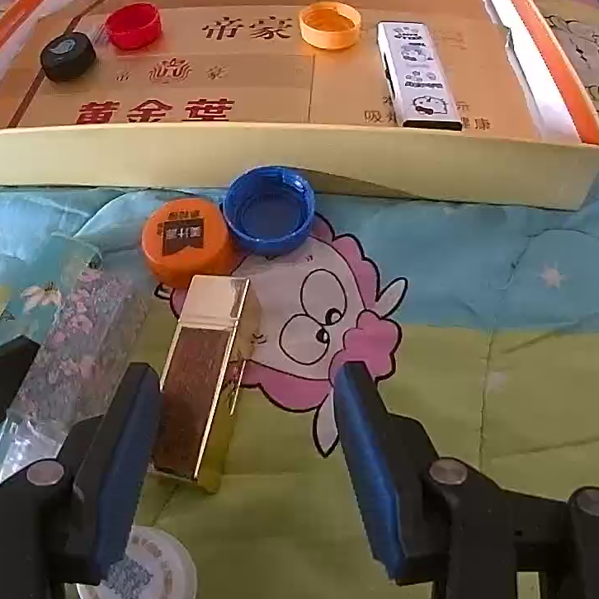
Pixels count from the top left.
Where the red cap @ [134, 27] currently is, that's where the gold box @ [206, 378] should go; what's the move in the camera's left/right, up/down and forward/back directions? A rough figure will do.
Answer:
5 centimetres left, 16 centimetres up, 13 centimetres forward
Can you tell me if the blue cap @ [268, 210] is too wide for a gripper that opens to 1.8 centimetres? Answer yes or no.
Answer:
yes
Is the shallow cream box @ [247, 163] to the right of the white round lid or to the left of it, in the image?
Answer:
right
Relative to the yellow-orange cap @ [330, 25], which way is the black cap @ [68, 58] in the photo: right or left?
Answer:
left
where is the orange cap @ [186, 242] relative to the gold box @ [206, 378] in camera left/right, up/down, forward/back terms? A rough figure will do.
Answer:
1 centimetre left, 4 centimetres up, 3 centimetres forward
Which is it for the blue cap @ [268, 210] to reach the red cap @ [134, 27]: farther from the camera, or closer to it?
Answer:
farther
The patterned box @ [82, 353] is fixed in place; which horizontal direction should the shallow cream box @ [247, 163] be shifted to reach it?
Answer:
left
